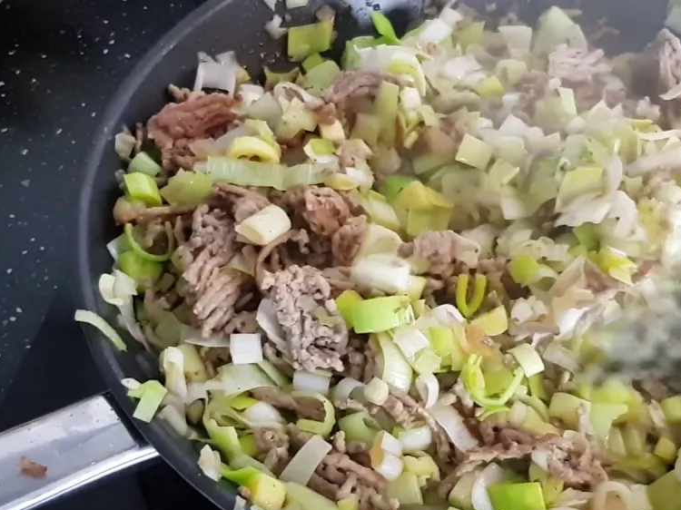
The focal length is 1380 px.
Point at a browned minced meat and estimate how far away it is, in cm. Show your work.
Location: (212, 273)
Edge pixels: (206, 207), (215, 334)
Size in the image = √((215 − 206)² + (334 − 207)²) = 127 px
True size ≈ 4.2 cm
Depth = focal length × true size ÷ size in the image = 1380 × 4.2 ÷ 127 = 45.6 cm
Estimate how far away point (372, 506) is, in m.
0.421
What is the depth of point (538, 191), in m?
0.478
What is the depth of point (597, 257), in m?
0.467
